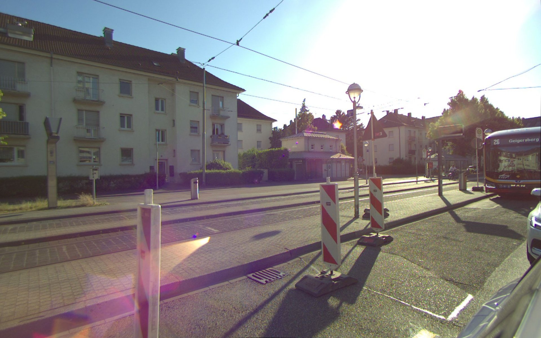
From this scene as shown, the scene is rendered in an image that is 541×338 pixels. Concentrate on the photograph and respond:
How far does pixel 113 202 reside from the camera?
46.3 feet

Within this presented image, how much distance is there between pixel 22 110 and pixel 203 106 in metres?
12.9

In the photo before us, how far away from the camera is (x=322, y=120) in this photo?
77606 mm

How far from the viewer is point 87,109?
2272cm

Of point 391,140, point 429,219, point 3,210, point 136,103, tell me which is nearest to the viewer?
point 429,219

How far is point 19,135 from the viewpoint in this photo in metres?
19.3

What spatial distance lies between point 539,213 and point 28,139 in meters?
26.7

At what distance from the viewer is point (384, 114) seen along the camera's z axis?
67.0 m

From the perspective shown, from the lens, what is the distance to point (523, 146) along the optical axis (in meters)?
12.5

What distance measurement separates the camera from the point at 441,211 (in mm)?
9289

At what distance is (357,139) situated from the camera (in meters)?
8.06

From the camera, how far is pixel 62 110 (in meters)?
21.5

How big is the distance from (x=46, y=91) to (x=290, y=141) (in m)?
26.1

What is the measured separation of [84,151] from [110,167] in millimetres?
2240

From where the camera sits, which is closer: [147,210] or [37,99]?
[147,210]

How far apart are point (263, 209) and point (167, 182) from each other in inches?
750

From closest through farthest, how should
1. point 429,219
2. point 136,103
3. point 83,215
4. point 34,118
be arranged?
point 429,219
point 83,215
point 34,118
point 136,103

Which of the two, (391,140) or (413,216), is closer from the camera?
(413,216)

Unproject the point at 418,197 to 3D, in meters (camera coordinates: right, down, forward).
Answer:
(6.85, 1.36, 12.65)

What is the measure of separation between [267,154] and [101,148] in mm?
17024

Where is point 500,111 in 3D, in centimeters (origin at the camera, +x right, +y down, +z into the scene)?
(4700, -1053, 5639)

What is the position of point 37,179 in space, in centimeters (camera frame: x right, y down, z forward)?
(-1407, 83, 1713)
